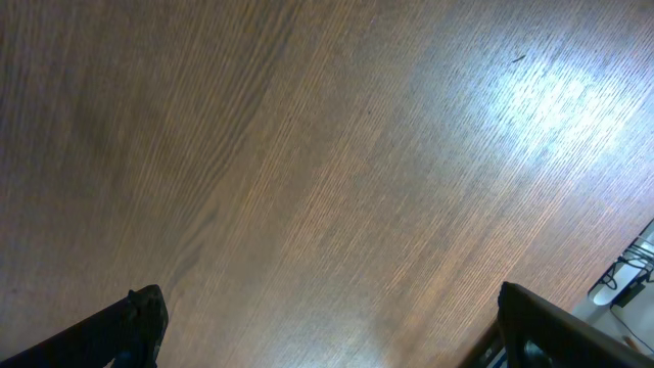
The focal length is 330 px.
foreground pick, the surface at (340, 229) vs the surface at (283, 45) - The surface at (283, 45)
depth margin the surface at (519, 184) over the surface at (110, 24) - 2.1 inches
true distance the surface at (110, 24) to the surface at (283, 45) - 5.1 inches
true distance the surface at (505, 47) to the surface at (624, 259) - 10.0 inches
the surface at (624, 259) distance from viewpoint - 13.1 inches
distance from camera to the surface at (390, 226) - 12.2 inches
